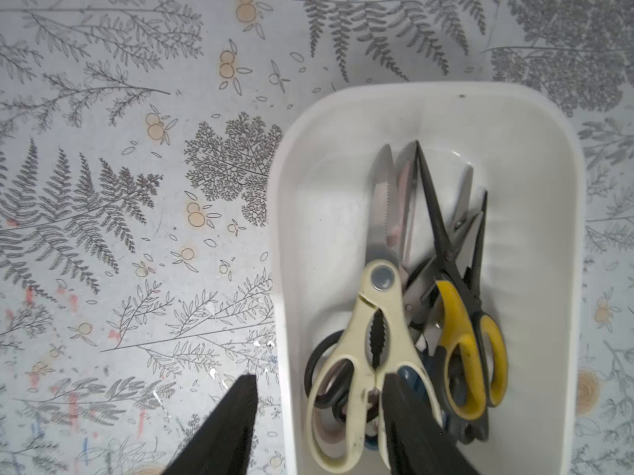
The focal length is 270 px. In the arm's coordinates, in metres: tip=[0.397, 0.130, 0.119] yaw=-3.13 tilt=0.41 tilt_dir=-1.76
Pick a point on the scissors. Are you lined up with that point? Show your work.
Scissors: at (380, 295)
Where the gripper would land: (309, 299)
Offset right in the image ≈ 0.044 m
Offset up in the image ≈ 0.010 m
Image right, in the arm's axes = (cos(yaw), sin(yaw)) = (cos(-3.13), sin(-3.13)) = (-1.000, -0.012)
Image up, in the arm's axes = (-sin(yaw), cos(yaw)) = (0.012, -1.000)
Move = offset right · image right + offset up · image up = 0.044 · (-1.000, -0.012) + 0.010 · (0.012, -1.000) = (-0.044, -0.011) m
Target = tip + move = (0.397, 0.130) + (-0.044, -0.011) = (0.353, 0.119) m
Distance to move = √((-0.044)² + (-0.011)²) = 0.045 m
Lined up (within 0.02 m)? 0.045 ≥ 0.02, so no
